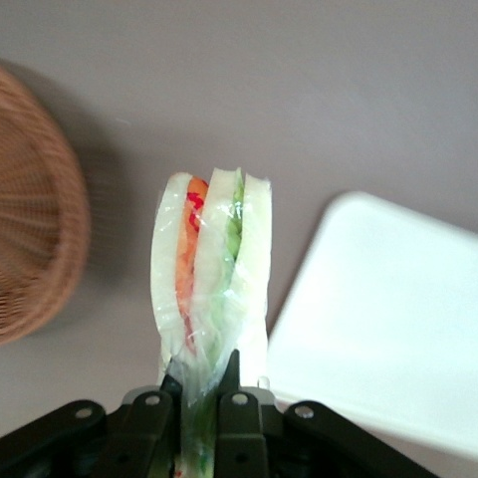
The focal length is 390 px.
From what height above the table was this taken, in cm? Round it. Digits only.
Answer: 39
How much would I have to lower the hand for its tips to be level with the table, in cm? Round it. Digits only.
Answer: 26
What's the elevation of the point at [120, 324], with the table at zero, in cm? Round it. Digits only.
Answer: 0
